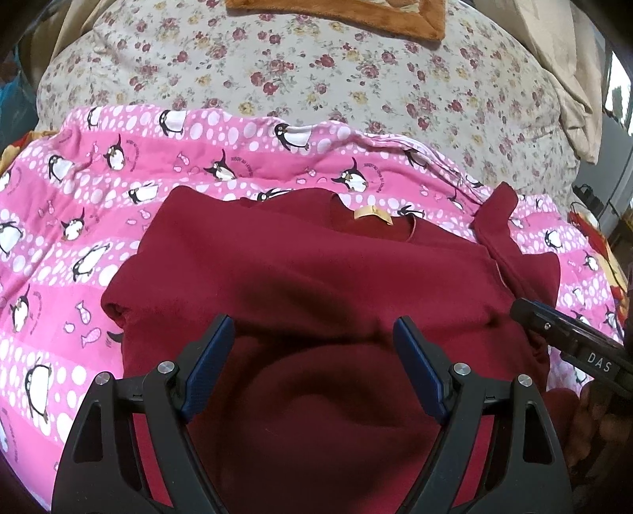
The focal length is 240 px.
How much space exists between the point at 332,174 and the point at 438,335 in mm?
261

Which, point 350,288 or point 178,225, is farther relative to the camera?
point 178,225

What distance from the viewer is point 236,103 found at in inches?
11.85

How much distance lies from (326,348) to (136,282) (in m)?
0.130

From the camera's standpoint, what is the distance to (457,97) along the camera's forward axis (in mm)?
329

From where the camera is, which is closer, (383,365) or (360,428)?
(360,428)

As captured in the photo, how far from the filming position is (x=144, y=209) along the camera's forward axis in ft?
0.768

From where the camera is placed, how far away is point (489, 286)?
7.88 inches

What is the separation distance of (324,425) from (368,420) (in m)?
0.024

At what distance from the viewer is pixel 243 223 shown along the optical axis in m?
0.191

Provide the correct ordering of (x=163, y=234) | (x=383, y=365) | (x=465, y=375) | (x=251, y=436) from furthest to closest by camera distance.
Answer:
(x=163, y=234) > (x=383, y=365) > (x=251, y=436) > (x=465, y=375)

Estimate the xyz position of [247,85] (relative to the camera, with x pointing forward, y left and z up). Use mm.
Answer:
(295, 102, 266)

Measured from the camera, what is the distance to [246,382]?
113mm

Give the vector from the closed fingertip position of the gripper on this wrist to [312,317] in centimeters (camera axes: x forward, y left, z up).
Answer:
(1.2, 0.0, 0.0)

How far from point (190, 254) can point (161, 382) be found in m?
0.119

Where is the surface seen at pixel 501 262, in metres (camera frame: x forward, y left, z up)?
(0.223, -0.219, -0.004)

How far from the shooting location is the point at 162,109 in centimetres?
26.6

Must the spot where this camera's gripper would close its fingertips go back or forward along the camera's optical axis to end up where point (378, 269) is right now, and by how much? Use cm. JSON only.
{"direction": "forward", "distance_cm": 4.5}

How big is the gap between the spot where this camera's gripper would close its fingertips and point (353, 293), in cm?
4.1

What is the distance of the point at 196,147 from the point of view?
0.958 ft

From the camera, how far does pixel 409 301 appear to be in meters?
0.165

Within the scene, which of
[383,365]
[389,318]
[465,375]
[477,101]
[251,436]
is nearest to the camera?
[465,375]

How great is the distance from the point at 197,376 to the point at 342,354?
8.7 centimetres

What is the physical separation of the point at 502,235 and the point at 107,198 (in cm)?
60.9

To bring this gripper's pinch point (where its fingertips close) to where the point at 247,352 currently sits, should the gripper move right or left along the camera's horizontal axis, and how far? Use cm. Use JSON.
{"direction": "left", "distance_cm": 3.6}

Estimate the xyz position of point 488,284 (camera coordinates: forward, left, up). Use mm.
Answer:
(201, -178, -26)

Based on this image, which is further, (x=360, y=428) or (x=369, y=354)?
(x=369, y=354)
